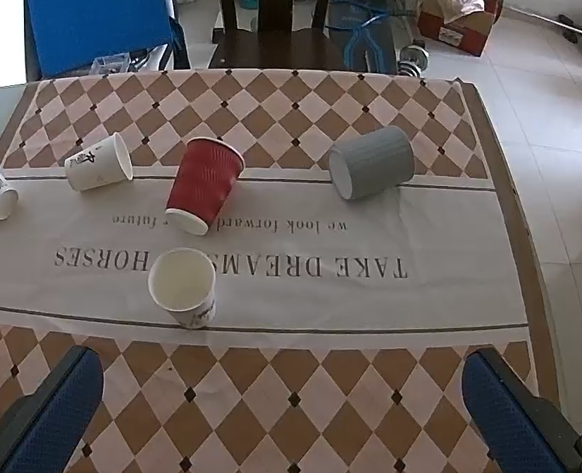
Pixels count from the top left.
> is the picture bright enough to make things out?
yes, it's lit well enough to see everything on the table, though the image is a little soft.
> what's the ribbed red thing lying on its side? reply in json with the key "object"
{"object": "cup"}
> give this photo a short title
cups on a diamond-patterned tablecloth
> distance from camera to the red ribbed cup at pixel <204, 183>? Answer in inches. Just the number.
22
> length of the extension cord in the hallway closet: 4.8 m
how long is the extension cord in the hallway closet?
the extension cord in the hallway closet is 4.8 m long.
